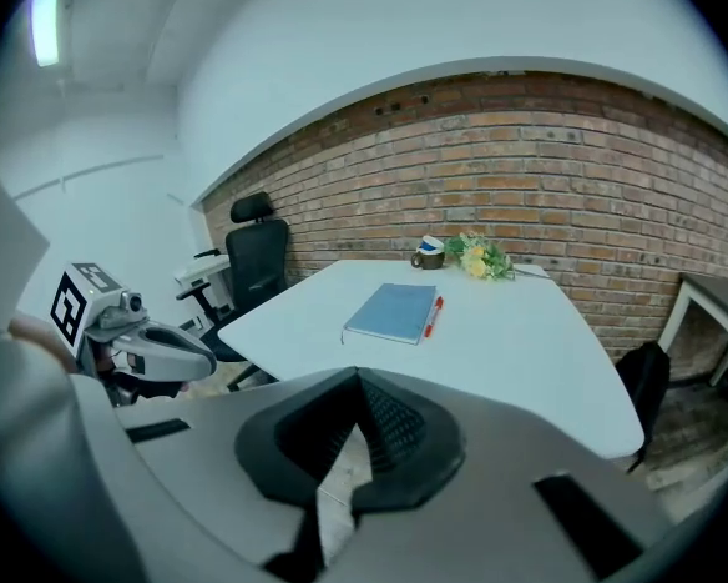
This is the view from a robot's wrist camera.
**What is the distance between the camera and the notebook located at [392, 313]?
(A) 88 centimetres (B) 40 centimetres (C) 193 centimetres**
B

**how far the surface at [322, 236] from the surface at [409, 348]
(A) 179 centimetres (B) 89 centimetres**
B

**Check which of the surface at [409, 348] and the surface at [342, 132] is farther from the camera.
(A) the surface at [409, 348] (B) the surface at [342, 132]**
B

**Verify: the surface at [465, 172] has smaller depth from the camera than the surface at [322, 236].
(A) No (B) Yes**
B

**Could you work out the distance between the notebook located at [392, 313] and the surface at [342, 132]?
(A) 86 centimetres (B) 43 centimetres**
A

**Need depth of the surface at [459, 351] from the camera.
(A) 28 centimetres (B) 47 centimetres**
A

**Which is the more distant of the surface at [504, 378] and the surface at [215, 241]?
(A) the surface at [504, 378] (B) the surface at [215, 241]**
B

